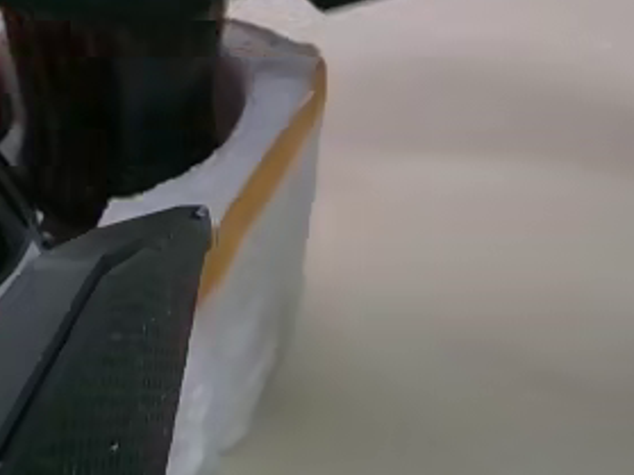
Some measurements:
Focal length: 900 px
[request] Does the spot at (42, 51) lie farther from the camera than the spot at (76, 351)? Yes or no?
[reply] Yes.
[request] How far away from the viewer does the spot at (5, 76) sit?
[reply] Around 25.7 cm.
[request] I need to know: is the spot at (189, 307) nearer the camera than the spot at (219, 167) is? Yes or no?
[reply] Yes.
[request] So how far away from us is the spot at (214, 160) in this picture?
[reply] Around 21.8 cm.
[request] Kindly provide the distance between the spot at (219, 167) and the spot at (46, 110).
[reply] Around 4.5 cm.
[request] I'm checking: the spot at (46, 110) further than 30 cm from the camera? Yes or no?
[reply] No.
